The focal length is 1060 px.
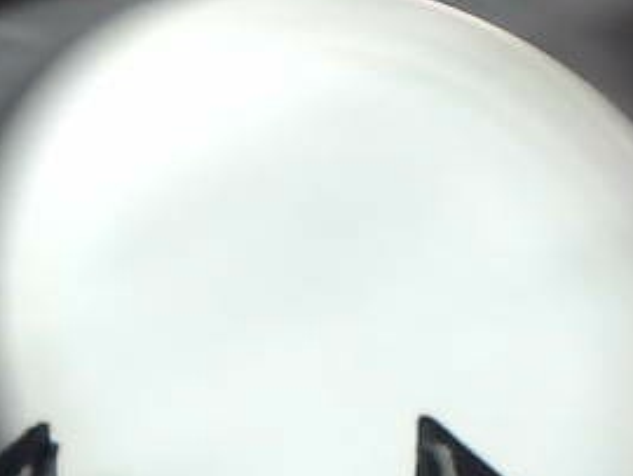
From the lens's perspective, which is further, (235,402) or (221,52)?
(221,52)

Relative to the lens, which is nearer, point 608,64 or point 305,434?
point 305,434

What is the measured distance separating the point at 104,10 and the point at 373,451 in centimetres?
15.7

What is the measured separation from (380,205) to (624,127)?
80mm

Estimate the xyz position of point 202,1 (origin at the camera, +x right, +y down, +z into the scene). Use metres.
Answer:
(-0.033, -0.069, 0.306)

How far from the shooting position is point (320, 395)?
0.294 m

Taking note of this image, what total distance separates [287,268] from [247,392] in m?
0.039

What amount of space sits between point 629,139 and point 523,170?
0.107ft

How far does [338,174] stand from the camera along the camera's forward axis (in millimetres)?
323

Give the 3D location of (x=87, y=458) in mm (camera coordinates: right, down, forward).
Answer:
(-58, 56, 270)

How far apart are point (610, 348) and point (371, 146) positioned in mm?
92

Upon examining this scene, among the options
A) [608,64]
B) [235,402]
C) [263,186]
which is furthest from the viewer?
[608,64]

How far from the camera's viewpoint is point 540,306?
0.324 meters

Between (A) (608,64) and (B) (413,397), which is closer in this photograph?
(B) (413,397)

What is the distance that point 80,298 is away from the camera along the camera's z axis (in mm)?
281

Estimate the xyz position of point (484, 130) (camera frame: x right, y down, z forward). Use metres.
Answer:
(0.053, -0.034, 0.339)

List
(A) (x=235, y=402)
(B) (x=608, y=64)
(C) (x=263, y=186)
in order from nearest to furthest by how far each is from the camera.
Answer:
(A) (x=235, y=402) → (C) (x=263, y=186) → (B) (x=608, y=64)

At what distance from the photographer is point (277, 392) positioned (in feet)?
0.956

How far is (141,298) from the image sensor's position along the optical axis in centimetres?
29.0

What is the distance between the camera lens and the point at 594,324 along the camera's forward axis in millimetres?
326

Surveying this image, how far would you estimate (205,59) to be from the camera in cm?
31.2

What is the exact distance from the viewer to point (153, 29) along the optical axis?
299mm

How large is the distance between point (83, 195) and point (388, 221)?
0.092 metres
